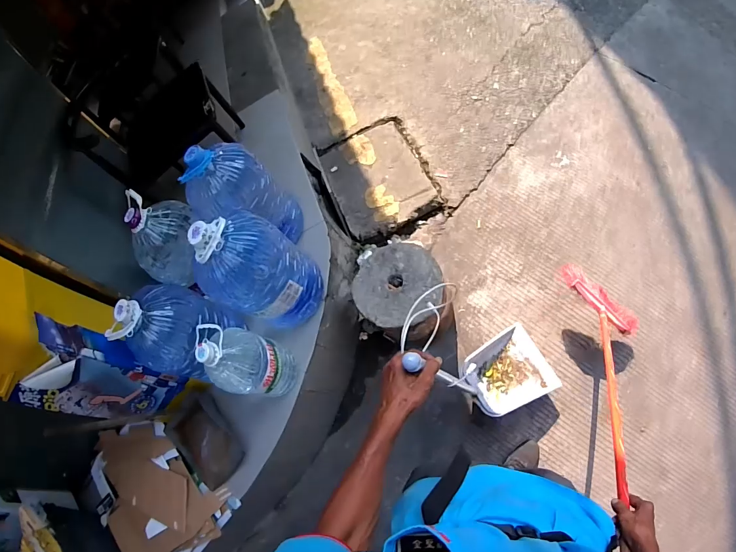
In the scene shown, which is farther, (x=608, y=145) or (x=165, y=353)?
(x=608, y=145)

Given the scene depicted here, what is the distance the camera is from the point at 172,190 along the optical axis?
54.96 inches

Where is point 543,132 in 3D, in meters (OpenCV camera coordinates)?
(0.759, -0.641, 1.585)

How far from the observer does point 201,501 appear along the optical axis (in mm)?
1130

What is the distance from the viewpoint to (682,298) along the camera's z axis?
1.182 metres

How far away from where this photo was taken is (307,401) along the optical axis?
121.1 cm

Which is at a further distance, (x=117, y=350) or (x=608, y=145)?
(x=608, y=145)

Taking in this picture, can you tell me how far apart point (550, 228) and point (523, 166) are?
0.316 m

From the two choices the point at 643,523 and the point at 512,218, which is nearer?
the point at 643,523

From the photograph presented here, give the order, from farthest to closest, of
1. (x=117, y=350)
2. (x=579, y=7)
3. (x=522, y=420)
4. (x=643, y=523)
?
(x=579, y=7), (x=522, y=420), (x=117, y=350), (x=643, y=523)

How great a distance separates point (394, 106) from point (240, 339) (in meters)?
1.333

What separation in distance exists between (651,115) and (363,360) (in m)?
1.713

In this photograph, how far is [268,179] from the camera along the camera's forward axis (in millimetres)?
1138

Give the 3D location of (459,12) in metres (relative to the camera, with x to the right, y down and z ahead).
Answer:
(0.459, -1.513, 1.914)

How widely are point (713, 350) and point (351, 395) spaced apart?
1.435m

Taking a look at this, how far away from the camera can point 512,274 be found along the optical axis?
4.791 feet

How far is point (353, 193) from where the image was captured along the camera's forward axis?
171.0cm

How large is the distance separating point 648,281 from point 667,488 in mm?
798

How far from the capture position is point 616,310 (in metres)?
1.140

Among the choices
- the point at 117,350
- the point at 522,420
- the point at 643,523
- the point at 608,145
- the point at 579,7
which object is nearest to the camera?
the point at 643,523

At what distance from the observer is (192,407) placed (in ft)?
3.891

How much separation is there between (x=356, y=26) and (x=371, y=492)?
2.357 metres

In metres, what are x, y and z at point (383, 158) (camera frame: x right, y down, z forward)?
(0.056, -0.513, 1.716)
